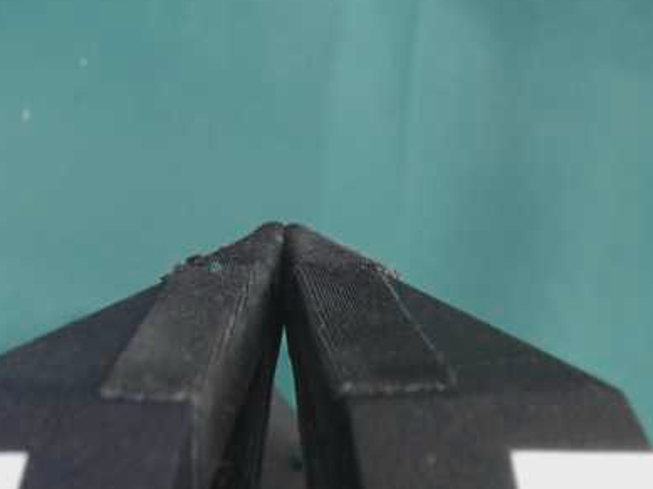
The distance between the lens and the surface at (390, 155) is 432 mm.
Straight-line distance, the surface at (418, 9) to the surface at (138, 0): 111 mm.
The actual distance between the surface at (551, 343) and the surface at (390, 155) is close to 105 mm.
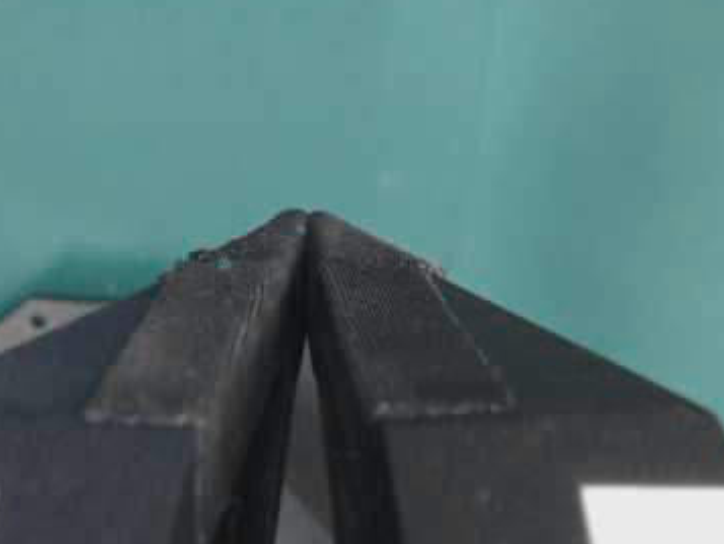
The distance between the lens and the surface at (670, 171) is 454 mm.
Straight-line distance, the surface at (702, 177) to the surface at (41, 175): 228 mm.
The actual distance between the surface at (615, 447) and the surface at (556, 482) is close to 5 mm.
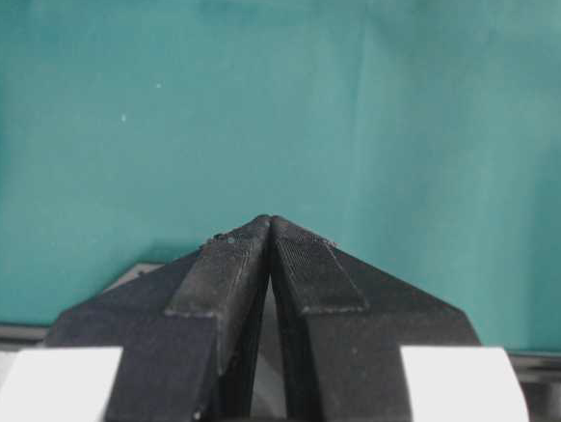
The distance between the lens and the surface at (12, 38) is 408 mm.
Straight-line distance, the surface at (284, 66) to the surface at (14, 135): 194 mm.
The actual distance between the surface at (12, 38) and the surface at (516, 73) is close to 354 mm.
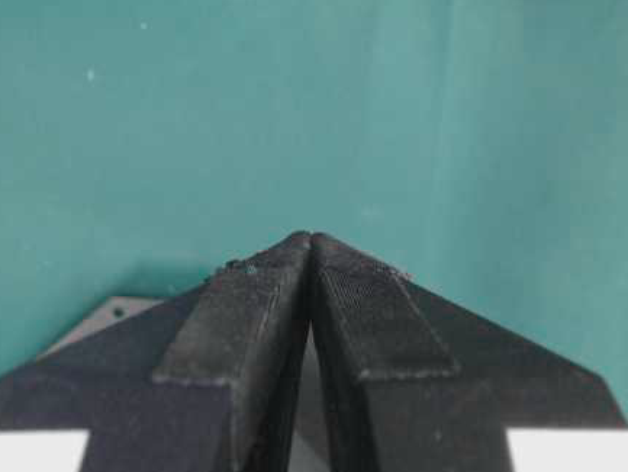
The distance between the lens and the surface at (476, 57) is 432 mm.
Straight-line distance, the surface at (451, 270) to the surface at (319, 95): 107 mm.
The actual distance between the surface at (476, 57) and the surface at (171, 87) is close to 143 mm.
